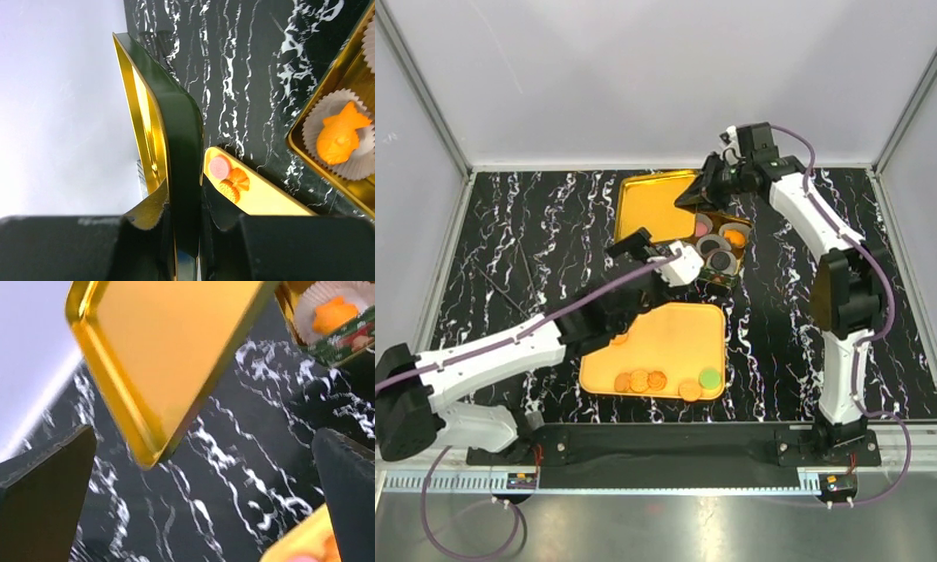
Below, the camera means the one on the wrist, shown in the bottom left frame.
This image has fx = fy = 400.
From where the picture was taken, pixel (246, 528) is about 15.6 in away.
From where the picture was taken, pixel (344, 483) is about 4.8 in away.
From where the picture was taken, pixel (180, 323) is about 9.6 in away.
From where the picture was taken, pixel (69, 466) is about 5.1 in away.
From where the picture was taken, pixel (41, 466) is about 4.2 in away.
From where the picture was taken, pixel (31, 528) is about 4.1 in away.
